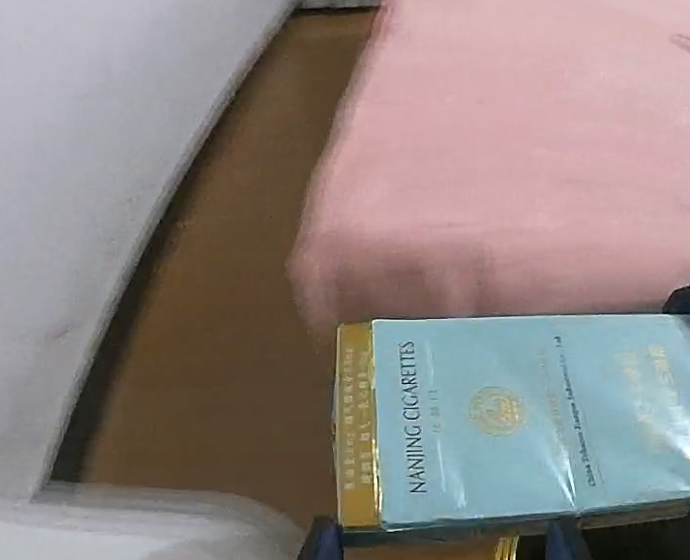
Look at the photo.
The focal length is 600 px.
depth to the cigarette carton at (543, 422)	12 cm.
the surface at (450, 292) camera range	63 cm.
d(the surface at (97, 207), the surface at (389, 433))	115 cm.
